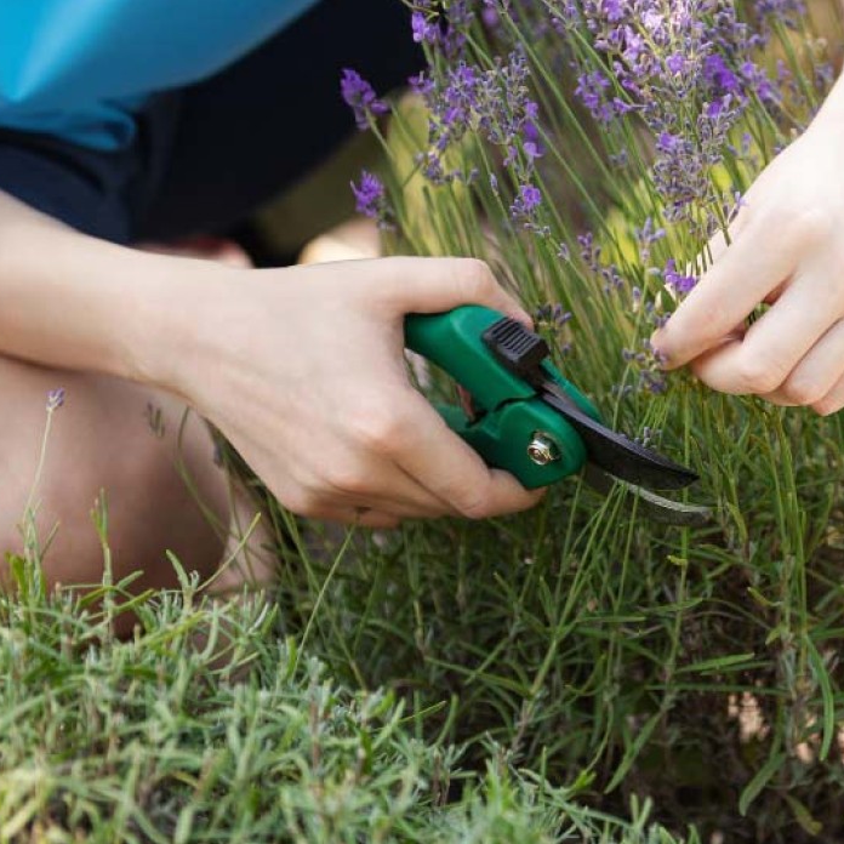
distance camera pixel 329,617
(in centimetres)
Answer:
85.5 centimeters
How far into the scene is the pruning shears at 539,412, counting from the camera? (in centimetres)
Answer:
77.4 centimeters
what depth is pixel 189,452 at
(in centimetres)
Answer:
94.6 centimeters
